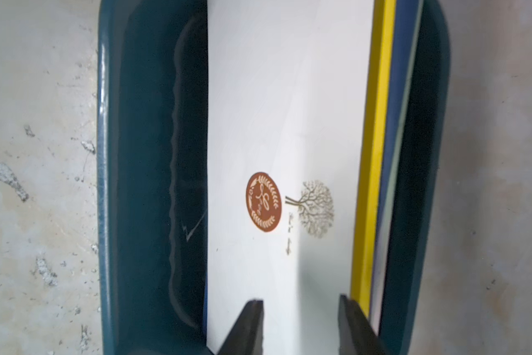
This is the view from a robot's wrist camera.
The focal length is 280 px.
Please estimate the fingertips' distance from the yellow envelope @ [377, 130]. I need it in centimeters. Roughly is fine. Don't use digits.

seven centimetres

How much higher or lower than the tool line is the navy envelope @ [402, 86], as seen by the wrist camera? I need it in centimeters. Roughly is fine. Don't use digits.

six centimetres up

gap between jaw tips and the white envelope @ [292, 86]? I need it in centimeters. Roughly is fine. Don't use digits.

eight centimetres

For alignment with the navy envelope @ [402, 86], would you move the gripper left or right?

right

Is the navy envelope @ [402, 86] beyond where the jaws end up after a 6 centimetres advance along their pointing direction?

nope

